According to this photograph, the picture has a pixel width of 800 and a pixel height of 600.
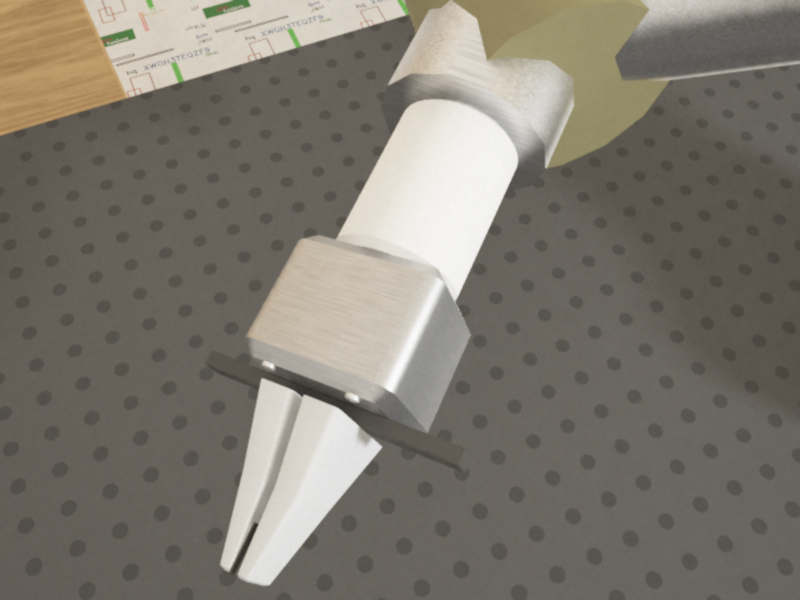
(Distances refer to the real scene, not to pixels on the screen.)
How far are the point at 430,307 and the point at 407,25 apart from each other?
35.6 cm

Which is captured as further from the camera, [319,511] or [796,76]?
[796,76]

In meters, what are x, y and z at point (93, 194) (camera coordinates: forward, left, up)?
(0.448, 0.194, 0.067)

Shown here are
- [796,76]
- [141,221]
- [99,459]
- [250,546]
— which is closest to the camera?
[250,546]

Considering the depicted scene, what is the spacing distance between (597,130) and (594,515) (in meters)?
0.193

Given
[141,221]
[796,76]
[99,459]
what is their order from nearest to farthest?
[99,459] → [141,221] → [796,76]

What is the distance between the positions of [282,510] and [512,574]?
0.171 metres

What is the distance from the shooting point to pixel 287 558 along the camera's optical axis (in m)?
0.236

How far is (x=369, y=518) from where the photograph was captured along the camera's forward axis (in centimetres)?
36.1

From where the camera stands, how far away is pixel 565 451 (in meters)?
0.378

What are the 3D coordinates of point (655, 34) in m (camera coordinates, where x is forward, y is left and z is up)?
(0.261, -0.094, 0.098)

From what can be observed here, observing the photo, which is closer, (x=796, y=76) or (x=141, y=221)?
(x=141, y=221)

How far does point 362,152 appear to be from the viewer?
0.467 metres

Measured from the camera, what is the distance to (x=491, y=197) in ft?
0.870

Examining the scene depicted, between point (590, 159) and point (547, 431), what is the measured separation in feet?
0.625

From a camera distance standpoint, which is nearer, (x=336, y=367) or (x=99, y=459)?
(x=336, y=367)

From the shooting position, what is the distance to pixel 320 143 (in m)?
0.470

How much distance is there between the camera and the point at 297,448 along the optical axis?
0.742 ft

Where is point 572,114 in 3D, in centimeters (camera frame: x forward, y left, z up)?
(29.8, -7.3, 7.8)

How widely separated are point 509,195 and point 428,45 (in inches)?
7.74

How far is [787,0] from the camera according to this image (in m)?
0.237

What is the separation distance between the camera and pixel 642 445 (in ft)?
1.248

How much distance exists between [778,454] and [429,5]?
0.293m
